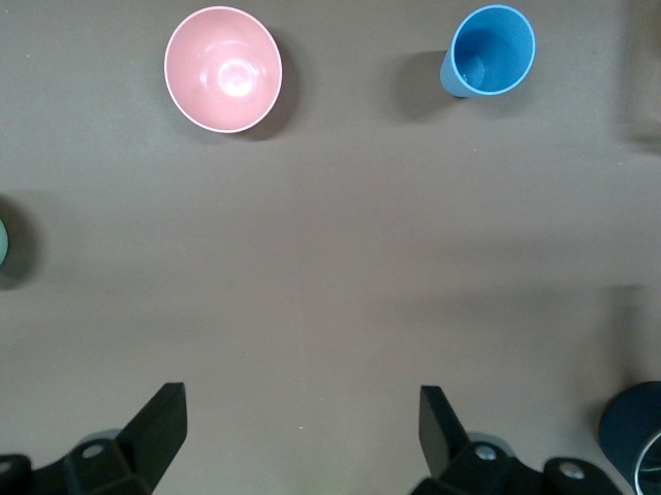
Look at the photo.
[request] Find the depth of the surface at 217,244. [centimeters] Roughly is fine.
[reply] ~55 cm
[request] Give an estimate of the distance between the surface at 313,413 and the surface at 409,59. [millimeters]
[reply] ~514 mm
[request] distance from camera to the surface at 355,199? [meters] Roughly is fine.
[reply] ~0.53 m
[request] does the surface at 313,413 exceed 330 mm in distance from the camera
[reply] yes
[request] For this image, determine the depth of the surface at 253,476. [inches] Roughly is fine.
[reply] ~25 in
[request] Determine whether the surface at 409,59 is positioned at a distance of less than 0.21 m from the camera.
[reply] no
